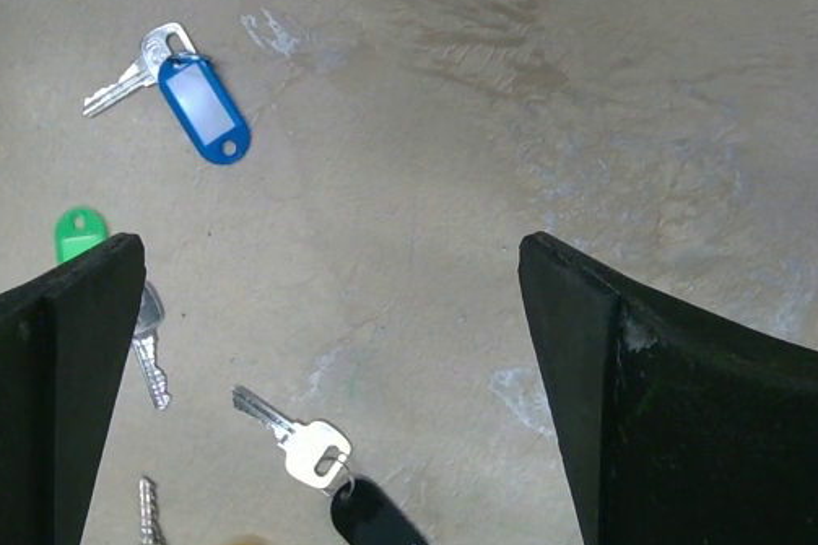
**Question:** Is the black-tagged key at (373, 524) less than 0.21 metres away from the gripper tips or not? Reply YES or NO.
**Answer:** YES.

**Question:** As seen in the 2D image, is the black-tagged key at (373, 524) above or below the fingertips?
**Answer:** Below.

